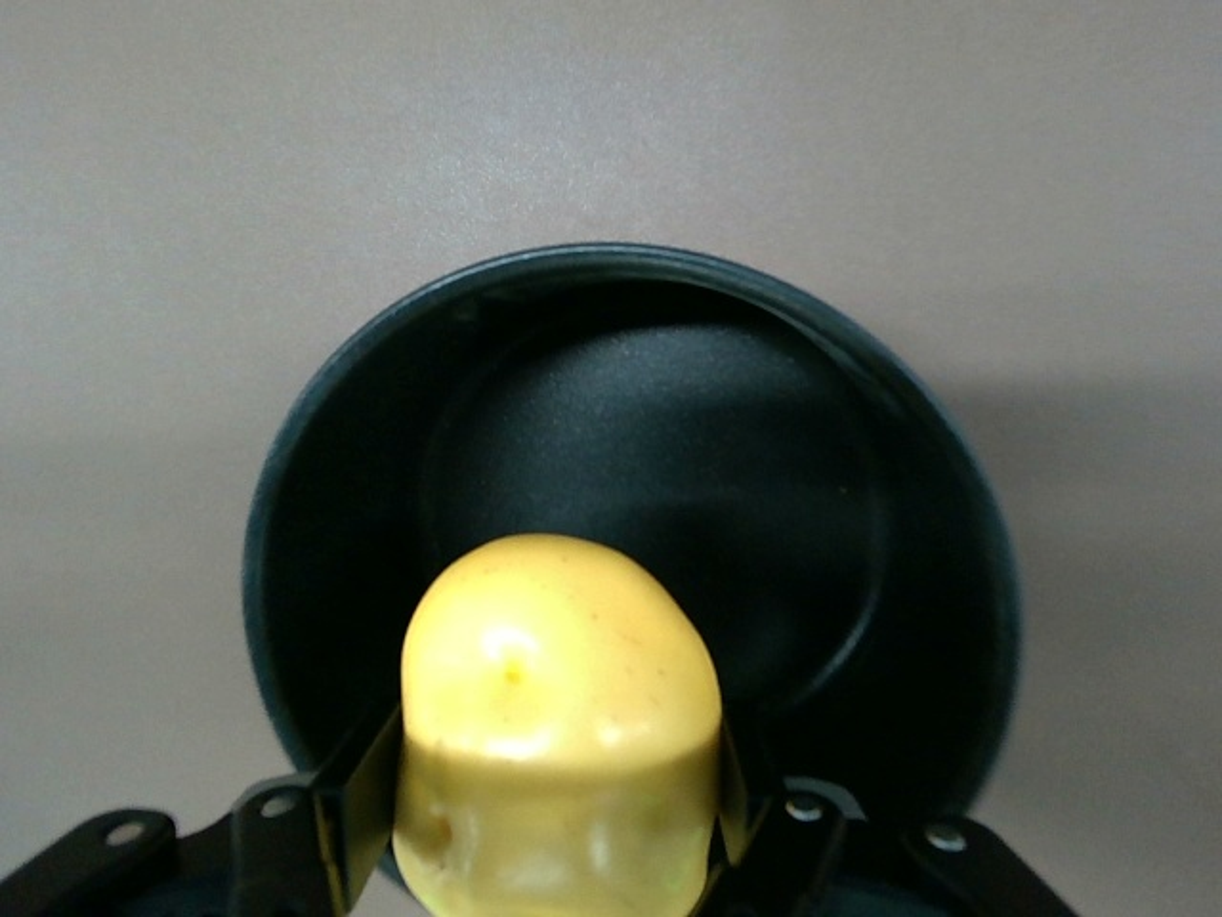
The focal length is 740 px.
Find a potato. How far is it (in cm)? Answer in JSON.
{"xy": [552, 726], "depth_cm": 13.1}
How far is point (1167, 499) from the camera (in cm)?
21.7
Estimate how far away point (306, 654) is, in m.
0.192
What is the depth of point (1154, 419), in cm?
21.3
